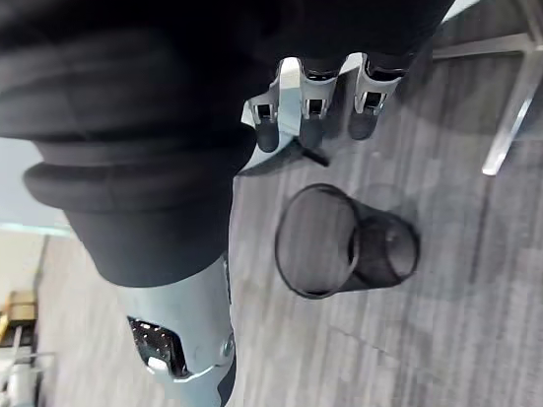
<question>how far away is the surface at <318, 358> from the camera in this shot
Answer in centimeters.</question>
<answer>Roughly 86.9 cm.</answer>
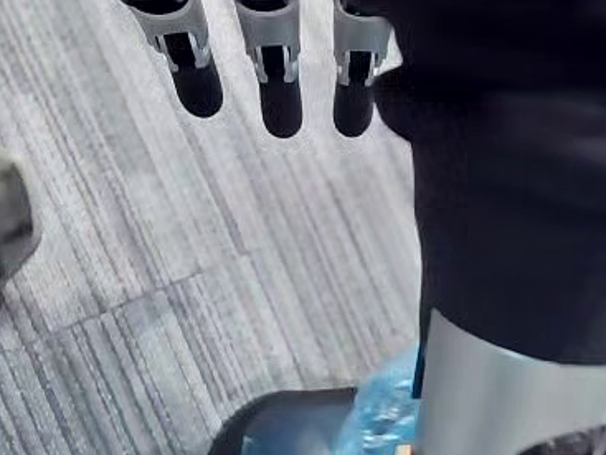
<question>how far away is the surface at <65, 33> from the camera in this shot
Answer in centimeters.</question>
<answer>Roughly 47.3 cm.</answer>
